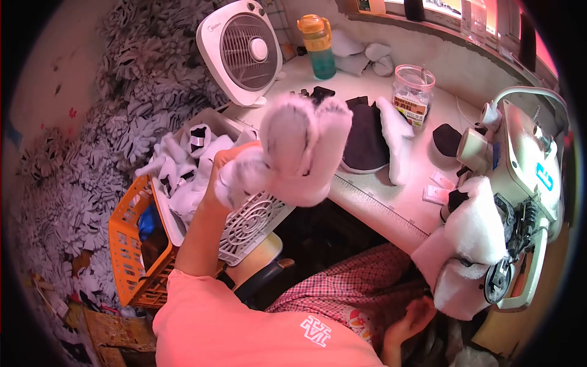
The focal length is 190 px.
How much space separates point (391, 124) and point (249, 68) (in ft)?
1.46

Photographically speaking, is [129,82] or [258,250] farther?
[129,82]

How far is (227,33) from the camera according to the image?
38.7 cm

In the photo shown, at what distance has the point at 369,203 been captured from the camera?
34.4cm

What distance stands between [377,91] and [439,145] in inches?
10.01

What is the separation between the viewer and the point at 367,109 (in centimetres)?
37.6

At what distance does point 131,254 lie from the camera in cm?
54.6

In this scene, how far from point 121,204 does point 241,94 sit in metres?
0.73

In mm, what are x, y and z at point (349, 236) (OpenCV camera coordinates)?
(318, 306, 950)

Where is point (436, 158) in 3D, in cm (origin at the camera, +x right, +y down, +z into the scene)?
(33.7, -4.8, 33.4)

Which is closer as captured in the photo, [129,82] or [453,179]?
[453,179]

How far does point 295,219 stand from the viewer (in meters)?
1.15

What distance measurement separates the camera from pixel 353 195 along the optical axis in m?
0.36

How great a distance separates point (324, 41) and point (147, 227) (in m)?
0.98

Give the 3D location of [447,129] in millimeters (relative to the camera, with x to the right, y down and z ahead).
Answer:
(380, -121, 322)

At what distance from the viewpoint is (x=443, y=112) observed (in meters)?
0.39

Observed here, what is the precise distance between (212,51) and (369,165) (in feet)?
1.55

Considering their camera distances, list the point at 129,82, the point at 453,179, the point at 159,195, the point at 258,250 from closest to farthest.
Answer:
the point at 453,179 → the point at 159,195 → the point at 258,250 → the point at 129,82

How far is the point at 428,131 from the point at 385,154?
0.18 m

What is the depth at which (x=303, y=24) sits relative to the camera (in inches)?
16.23

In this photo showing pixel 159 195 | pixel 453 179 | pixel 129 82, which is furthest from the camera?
pixel 129 82

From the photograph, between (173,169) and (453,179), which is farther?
(173,169)

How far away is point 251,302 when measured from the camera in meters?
0.89
